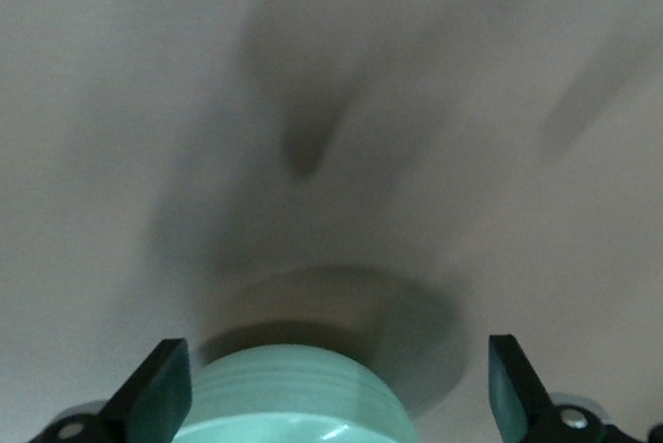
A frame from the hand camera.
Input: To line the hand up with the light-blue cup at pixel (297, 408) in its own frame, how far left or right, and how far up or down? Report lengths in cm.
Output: left 1.8 cm, down 3.7 cm
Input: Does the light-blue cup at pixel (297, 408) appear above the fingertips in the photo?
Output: no
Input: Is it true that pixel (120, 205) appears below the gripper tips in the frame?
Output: no
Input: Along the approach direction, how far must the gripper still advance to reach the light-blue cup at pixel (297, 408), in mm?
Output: approx. 22 mm
